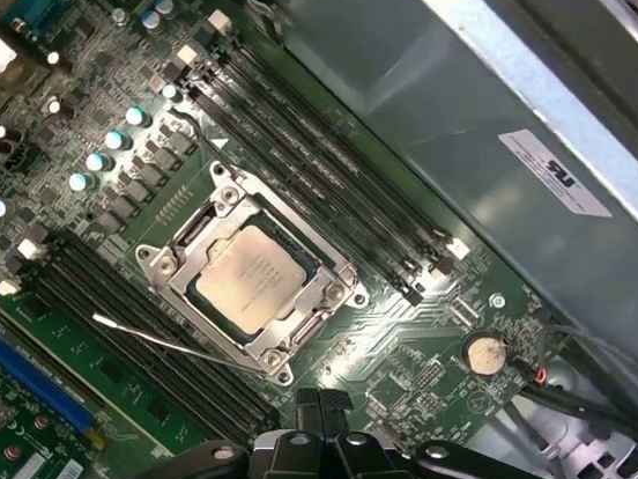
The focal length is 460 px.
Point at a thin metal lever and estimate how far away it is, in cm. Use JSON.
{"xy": [106, 321], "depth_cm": 22.8}
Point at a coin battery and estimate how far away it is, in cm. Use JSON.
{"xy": [483, 353], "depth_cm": 23.1}
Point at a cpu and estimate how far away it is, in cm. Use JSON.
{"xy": [259, 284], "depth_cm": 22.4}
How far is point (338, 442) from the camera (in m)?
0.114
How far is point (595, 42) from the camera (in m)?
0.072
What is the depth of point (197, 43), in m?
0.206
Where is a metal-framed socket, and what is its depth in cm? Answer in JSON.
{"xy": [179, 251], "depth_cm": 22.8}
